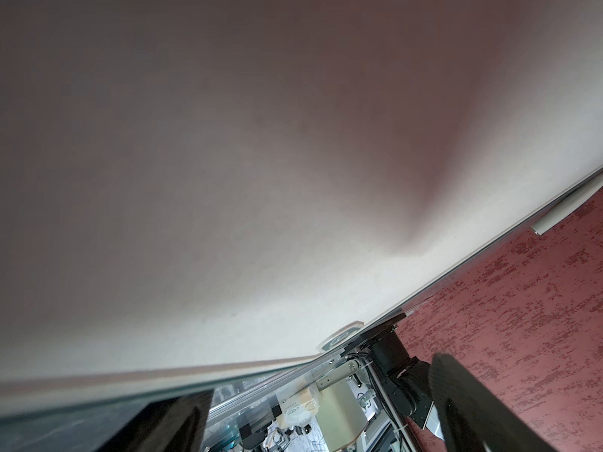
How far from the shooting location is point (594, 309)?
1.630ft

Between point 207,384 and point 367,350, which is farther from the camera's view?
point 367,350

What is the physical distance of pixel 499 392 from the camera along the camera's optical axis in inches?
23.52

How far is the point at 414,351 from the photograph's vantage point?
0.736m

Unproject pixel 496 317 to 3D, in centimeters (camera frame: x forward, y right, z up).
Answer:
(61.1, 50.2, -22.1)

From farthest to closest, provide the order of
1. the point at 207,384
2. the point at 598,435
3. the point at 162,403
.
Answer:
the point at 598,435 → the point at 207,384 → the point at 162,403

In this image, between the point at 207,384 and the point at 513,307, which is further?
the point at 513,307

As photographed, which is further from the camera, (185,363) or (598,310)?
(598,310)

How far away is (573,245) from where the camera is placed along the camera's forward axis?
0.524m

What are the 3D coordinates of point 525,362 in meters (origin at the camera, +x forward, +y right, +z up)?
(0.567, 0.542, -0.310)

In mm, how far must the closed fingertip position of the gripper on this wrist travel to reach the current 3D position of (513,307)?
732

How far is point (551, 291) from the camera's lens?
1.785ft

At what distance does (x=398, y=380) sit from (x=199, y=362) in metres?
0.401

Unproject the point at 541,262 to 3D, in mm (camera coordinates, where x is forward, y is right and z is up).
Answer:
(560, 577, -82)

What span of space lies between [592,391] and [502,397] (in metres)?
0.172

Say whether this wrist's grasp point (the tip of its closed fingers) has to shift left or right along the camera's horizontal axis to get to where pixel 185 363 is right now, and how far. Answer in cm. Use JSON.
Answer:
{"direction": "left", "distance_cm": 4.8}

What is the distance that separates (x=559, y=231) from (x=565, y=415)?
1.271ft

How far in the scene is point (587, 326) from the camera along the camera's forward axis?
50.2 centimetres

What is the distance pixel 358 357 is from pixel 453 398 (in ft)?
1.343

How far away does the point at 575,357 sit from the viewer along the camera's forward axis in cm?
51.1

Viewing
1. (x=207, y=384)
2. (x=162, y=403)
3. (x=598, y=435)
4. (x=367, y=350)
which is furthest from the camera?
(x=598, y=435)

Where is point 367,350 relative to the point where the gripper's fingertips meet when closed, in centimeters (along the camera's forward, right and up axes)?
(34.8, 11.1, -15.8)

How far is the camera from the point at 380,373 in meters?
0.413

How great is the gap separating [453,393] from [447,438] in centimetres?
1.6

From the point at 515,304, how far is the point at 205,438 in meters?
0.733

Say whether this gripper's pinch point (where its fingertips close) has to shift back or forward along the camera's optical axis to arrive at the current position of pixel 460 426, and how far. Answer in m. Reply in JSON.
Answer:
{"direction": "back", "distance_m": 0.019}

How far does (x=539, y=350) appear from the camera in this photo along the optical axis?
551 millimetres
